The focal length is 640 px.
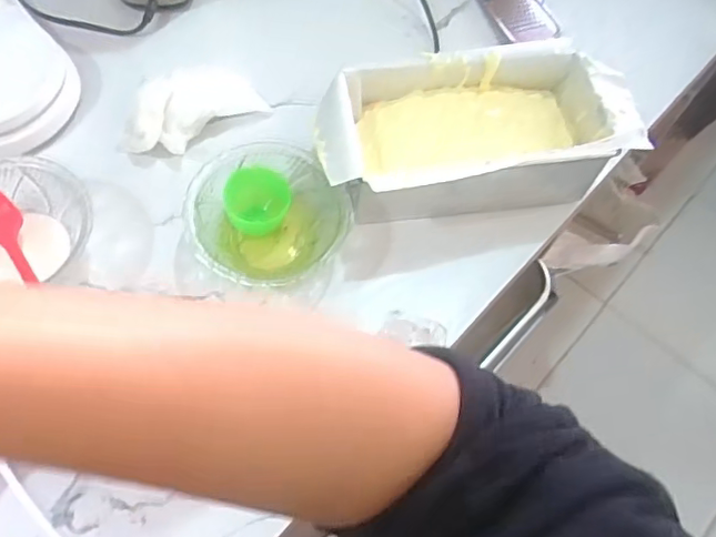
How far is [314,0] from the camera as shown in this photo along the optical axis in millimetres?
659

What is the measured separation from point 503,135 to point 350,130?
13.9cm

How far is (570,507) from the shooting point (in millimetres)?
189

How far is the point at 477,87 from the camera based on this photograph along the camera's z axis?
0.563 m

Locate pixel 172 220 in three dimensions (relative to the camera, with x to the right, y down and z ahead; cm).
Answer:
(-15.4, -4.0, 52.8)

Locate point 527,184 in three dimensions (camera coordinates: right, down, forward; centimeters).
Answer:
(13.6, -6.7, 52.0)

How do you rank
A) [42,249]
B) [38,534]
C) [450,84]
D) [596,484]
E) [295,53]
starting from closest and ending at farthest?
[596,484] → [38,534] → [42,249] → [450,84] → [295,53]

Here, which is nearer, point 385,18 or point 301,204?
point 301,204

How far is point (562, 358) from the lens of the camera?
1473 mm

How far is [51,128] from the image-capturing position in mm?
542

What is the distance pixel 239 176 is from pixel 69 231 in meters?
0.139

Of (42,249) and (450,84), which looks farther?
(450,84)

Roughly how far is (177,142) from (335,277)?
0.591 ft

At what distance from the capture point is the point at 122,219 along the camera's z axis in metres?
0.521

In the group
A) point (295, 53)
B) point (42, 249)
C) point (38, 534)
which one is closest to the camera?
point (38, 534)

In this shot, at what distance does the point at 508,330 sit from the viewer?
60.5cm

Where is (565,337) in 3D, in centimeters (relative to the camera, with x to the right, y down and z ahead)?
(48.3, 16.1, 151.6)

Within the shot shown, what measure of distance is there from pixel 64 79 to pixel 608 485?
0.531 metres

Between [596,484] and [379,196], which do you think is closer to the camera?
[596,484]

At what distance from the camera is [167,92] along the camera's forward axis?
53.6cm

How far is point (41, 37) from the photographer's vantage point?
56.2cm

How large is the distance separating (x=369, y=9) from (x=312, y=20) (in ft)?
0.195

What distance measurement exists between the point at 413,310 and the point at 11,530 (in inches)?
12.20
